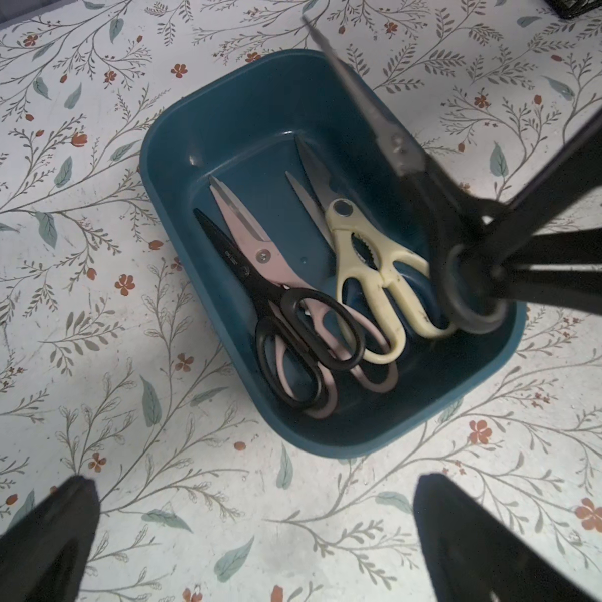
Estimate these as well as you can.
How far is the black-handled scissors @ (270, 297) in front of your fingers, counting only the gripper's forward direction? (in cm)
15.4 cm
The black-handled scissors @ (270, 297) are to the right of the end effector, true? True or false?
true
